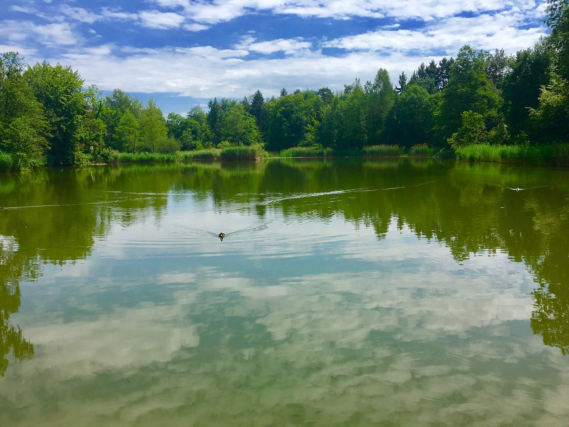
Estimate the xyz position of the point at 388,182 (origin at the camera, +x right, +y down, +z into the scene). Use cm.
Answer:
(511, -154, 2045)

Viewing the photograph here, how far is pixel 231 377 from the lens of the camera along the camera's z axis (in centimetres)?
364

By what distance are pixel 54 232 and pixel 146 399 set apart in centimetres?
805

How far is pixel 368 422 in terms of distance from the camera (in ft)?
10.1

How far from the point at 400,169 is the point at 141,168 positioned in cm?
2631

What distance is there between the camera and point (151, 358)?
4062mm

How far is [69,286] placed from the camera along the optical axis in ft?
20.3

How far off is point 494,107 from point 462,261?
4661cm

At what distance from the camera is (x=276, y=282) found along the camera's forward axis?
607 centimetres

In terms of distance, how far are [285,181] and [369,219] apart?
12.8 m

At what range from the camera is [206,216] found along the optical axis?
39.0 ft

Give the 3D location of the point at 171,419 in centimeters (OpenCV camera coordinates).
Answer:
(-85, 156, 316)

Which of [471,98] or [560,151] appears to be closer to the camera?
[560,151]

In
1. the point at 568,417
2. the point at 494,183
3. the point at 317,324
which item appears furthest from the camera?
the point at 494,183

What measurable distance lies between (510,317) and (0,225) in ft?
39.4

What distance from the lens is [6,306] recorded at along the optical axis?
5473mm

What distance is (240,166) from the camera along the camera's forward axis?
145 feet

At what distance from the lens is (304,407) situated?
3.24 meters

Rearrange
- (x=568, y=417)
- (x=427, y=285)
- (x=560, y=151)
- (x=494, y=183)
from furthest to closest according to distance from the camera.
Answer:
(x=560, y=151) > (x=494, y=183) > (x=427, y=285) > (x=568, y=417)

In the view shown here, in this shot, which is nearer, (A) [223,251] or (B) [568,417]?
(B) [568,417]

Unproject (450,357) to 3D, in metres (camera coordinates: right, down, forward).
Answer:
(1.55, 1.35, 3.91)

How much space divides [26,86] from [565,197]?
39.8m

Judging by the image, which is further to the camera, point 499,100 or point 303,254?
point 499,100
